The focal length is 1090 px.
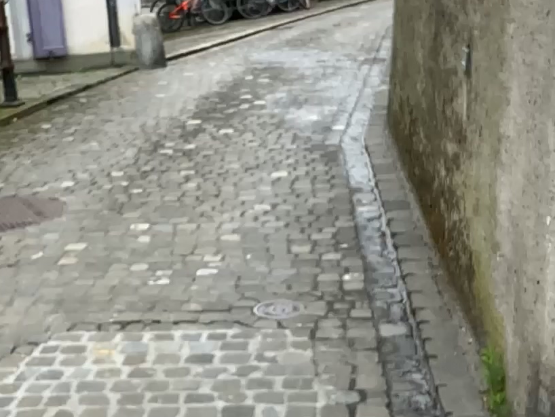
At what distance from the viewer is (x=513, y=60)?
2.74m

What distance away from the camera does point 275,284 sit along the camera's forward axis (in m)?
4.36

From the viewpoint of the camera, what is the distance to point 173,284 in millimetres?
4411

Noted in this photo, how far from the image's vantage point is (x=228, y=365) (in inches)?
141

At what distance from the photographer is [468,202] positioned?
11.9 ft

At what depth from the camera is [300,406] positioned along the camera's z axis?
325 cm
